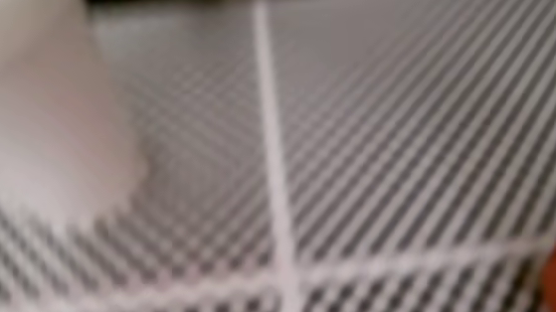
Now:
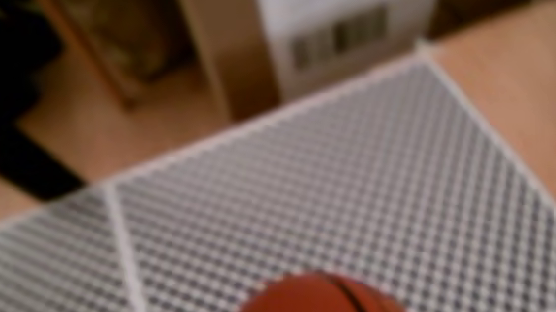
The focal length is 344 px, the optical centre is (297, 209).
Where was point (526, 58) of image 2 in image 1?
out of view
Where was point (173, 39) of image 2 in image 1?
hidden
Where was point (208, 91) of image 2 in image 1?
hidden
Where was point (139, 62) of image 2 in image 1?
hidden
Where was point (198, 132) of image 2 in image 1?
hidden
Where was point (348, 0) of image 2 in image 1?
out of view
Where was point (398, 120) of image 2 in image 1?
out of view
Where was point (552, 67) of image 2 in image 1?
out of view
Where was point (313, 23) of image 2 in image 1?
out of view
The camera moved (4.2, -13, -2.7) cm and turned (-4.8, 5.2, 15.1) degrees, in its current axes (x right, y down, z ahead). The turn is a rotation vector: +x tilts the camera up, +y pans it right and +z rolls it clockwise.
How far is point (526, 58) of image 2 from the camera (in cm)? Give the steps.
In image 1: out of view, so can't triangulate
Depth by eye ~ 28.1 cm
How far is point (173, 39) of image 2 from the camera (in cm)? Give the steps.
In image 1: hidden, so can't triangulate
Depth by eye ~ 88.1 cm
